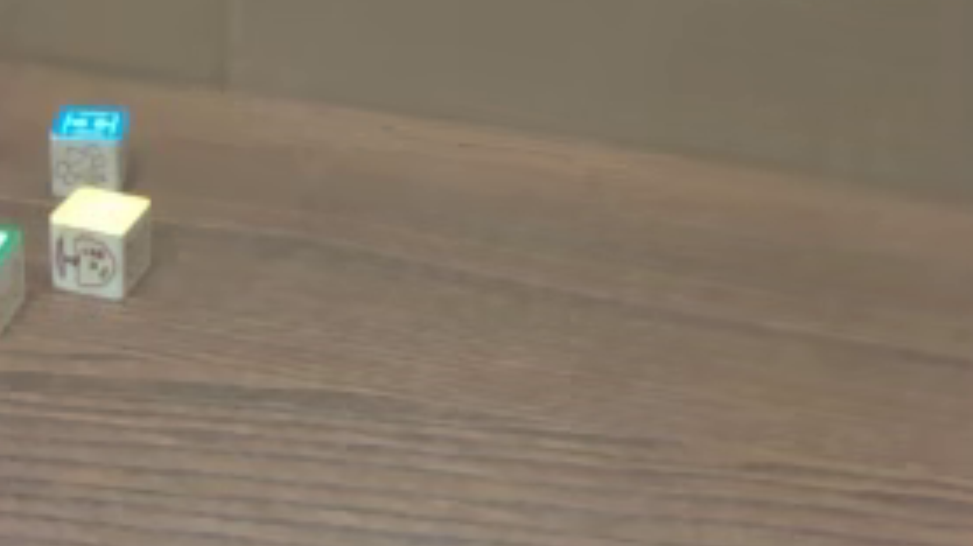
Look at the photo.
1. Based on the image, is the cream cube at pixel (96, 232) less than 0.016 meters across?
No.
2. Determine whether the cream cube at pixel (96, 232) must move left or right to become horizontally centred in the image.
Right.
